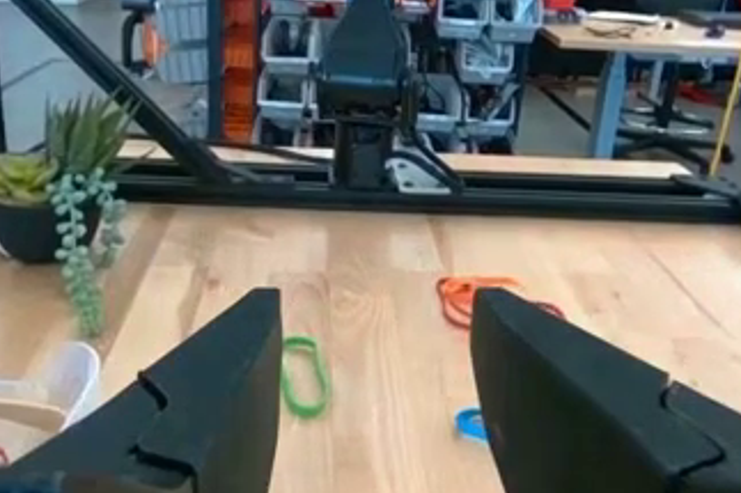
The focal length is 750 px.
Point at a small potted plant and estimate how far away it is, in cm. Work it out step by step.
Position in the image: (10, 175)
Edges: (13, 154), (16, 259)
Span in the image = √((16 - 13)² + (259 - 154)²) = 105 px
Physical span ≈ 8.0 cm
Depth = focal length × physical span / span in the image = 750 × 8.0 / 105 = 57.1 cm
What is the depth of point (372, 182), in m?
0.699
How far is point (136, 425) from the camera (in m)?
0.065
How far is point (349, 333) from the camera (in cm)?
49.5
